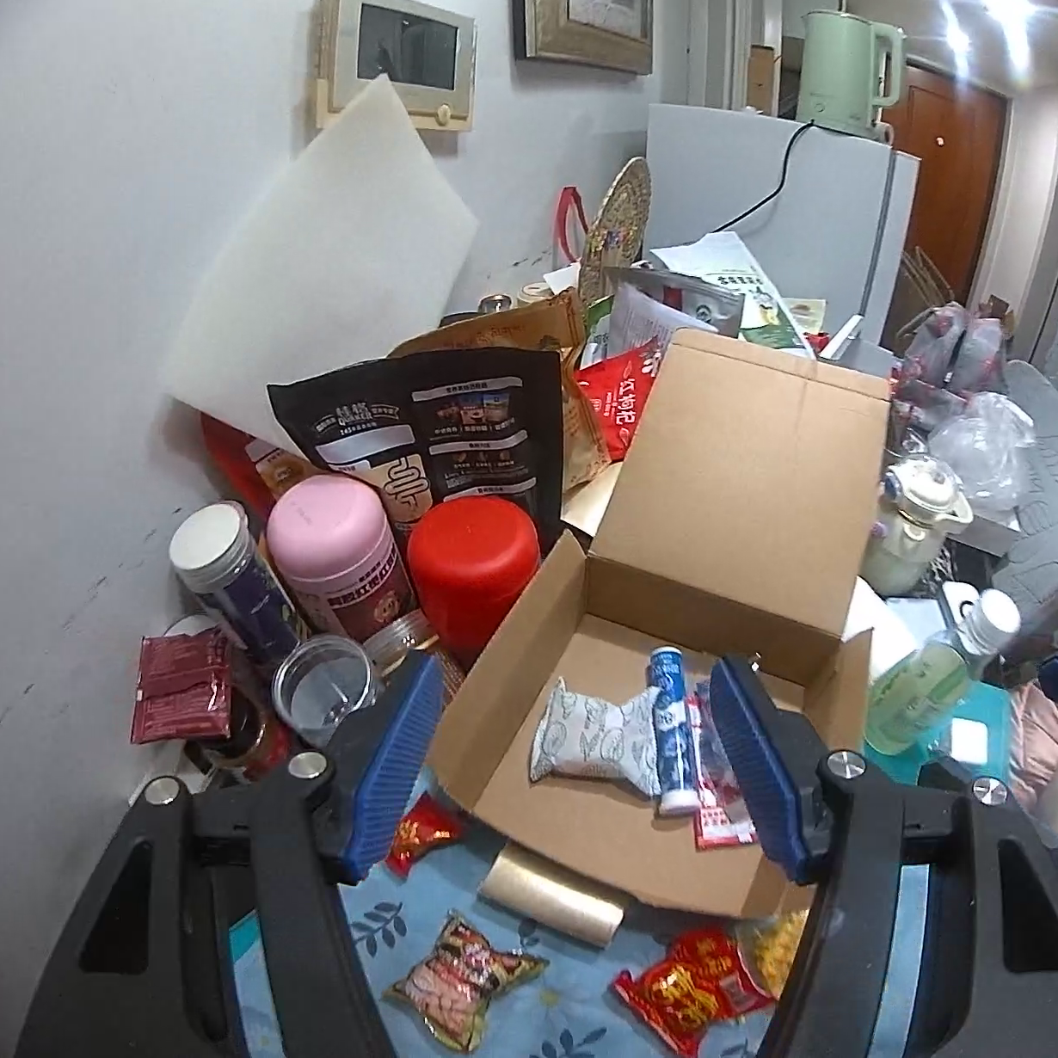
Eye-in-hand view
<question>If a gripper meant to grasp the leftmost of the green bottle at pixel 926,679 or the pink jar at pixel 337,560 in the image slipped onto the other one, which did it end up grasping?</question>
<answer>the green bottle</answer>
<question>If this photo were rotated 180 degrees, which would then sit nearer the bottom edge, the blue tube or the pink jar at pixel 337,560?</question>
<answer>the pink jar</answer>
<question>Starting at the pink jar at pixel 337,560 in the picture, which horizontal direction leads away from the white patterned packet at pixel 591,735, right or left?</question>
<answer>left</answer>
